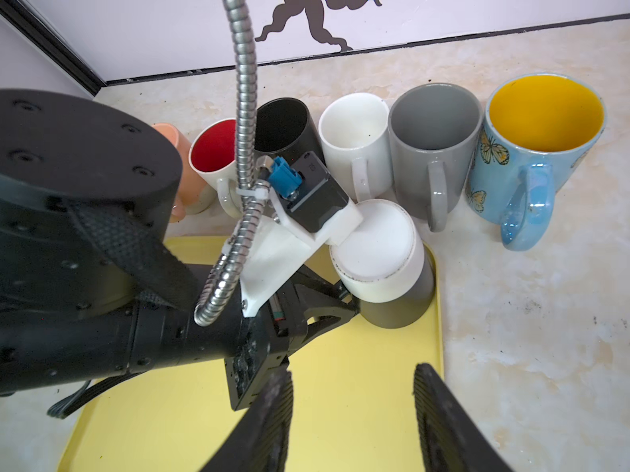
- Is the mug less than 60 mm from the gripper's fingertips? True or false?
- false
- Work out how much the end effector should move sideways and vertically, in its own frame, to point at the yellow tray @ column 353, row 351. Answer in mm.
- In the gripper frame, pointing the fingers straight at the yellow tray @ column 353, row 351 calls for a shift of 4 mm right and 140 mm down.
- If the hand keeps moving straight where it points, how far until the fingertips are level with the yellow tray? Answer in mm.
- The along-axis distance from the fingertips to the yellow tray works out to 127 mm.
